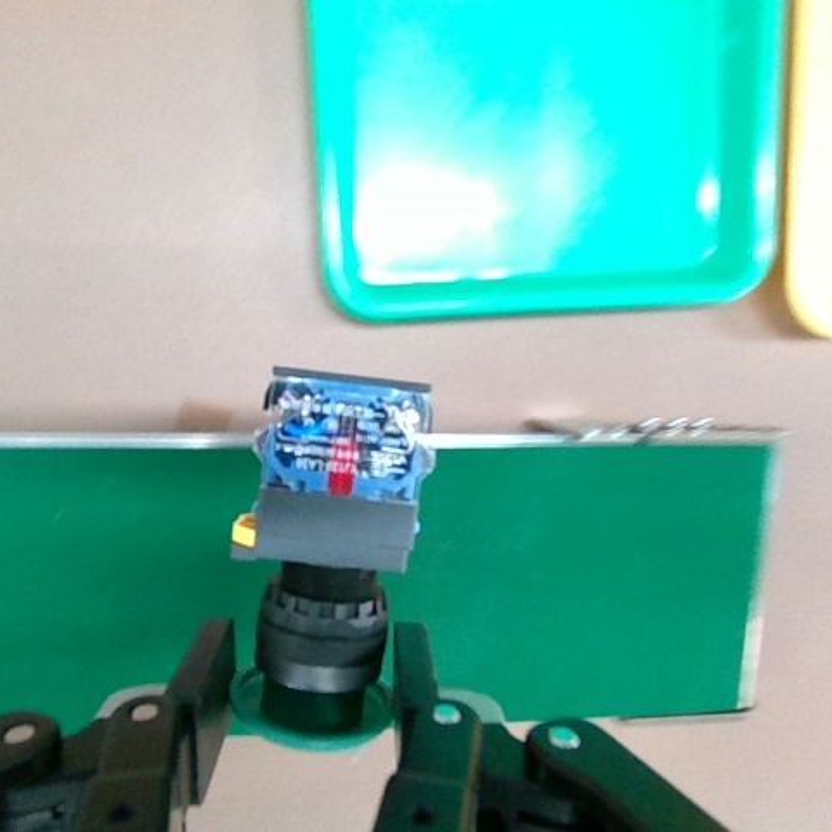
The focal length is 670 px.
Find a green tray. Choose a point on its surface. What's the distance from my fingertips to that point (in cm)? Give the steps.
Where the fingertips would meet: at (317, 663), depth ≈ 16.4 cm
Green tray: at (527, 155), depth ≈ 37.3 cm
Forward = object depth − fingertip depth = 37.3 − 16.4 = 20.9 cm
Right of the fingertips ≈ 10.4 cm
Down from the fingertips ≈ -20.7 cm
Distance = √(forward² + right² + down²) = √(20.9² + 10.4² + (-20.7)²) = 31.2 cm
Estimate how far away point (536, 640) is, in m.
0.341
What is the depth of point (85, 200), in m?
0.355
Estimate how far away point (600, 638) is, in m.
0.346
